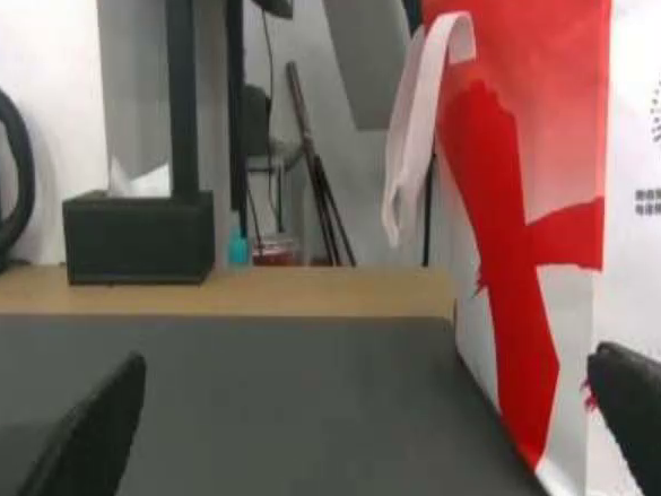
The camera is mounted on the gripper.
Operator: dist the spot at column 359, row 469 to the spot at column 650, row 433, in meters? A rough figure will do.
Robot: The spot at column 650, row 433 lies at a distance from the spot at column 359, row 469 of about 0.31 meters.
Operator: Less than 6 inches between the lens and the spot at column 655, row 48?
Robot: no
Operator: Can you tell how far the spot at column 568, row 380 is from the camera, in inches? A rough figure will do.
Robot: Measured from the camera, the spot at column 568, row 380 is 13 inches away.
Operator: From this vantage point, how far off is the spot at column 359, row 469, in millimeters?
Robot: From the viewpoint of this photo, the spot at column 359, row 469 is 393 millimeters away.
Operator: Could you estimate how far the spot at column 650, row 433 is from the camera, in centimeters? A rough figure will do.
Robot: The camera is separated from the spot at column 650, row 433 by 10 centimeters.
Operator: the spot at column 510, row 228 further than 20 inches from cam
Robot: no
